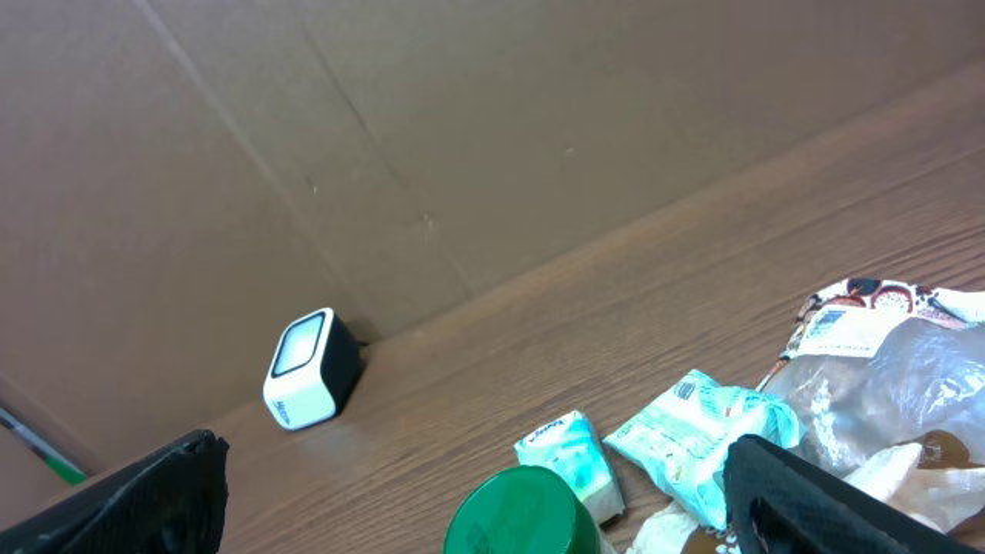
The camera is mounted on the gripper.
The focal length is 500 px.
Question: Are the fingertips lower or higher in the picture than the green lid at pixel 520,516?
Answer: higher

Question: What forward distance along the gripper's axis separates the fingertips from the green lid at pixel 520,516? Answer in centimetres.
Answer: 8.2

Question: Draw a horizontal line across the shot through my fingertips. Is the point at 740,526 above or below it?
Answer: below

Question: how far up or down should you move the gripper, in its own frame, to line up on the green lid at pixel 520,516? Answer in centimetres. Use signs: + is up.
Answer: -11.5

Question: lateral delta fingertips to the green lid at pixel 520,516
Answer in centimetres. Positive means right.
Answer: +1.4

